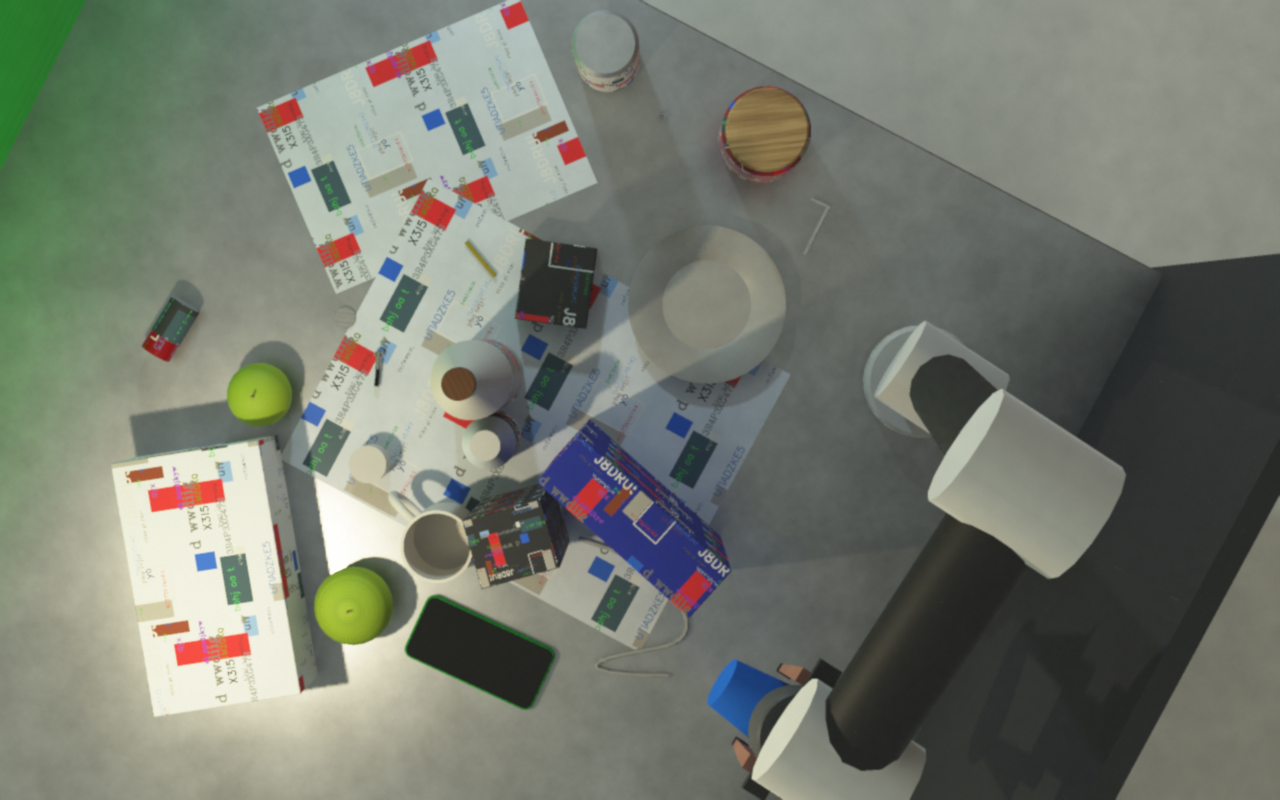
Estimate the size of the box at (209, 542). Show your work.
True size ≈ 26.0 cm
Opposite edges: (194, 448), (236, 703)
Size in the image = √((236 - 194)² + (703 - 448)²) = 258 px
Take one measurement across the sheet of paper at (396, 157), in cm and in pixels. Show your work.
True size ≈ 29.6 cm
Opposite edges: (296, 200), (557, 89)
Size in the image = √((557 - 296)² + (200 - 89)²) = 284 px
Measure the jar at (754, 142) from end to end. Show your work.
True size ≈ 9.4 cm
Opposite edges: (729, 168), (797, 100)
Size in the image = √((797 - 729)² + (168 - 100)²) = 96 px
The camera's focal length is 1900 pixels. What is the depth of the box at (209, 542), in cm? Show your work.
Distance = focal length × true size / size in the image = 1900 × 26.0 / 258 = 191.5 cm
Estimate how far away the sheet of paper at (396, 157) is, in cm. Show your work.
Distance = focal length × true size / size in the image = 1900 × 29.6 / 284 = 198.0 cm
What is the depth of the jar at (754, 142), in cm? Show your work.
Distance = focal length × true size / size in the image = 1900 × 9.4 / 96 = 186.0 cm
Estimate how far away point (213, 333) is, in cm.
199.0
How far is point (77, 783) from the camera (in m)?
2.010
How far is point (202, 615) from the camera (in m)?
1.901
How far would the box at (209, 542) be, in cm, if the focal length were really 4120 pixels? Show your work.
Distance = focal length × true size / size in the image = 4120 × 26.0 / 258 = 415.2 cm
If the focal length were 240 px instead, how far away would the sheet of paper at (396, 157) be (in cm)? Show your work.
Distance = focal length × true size / size in the image = 240 × 29.6 / 284 = 25.0 cm
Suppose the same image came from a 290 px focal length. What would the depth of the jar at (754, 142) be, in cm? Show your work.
Distance = focal length × true size / size in the image = 290 × 9.4 / 96 = 28.4 cm
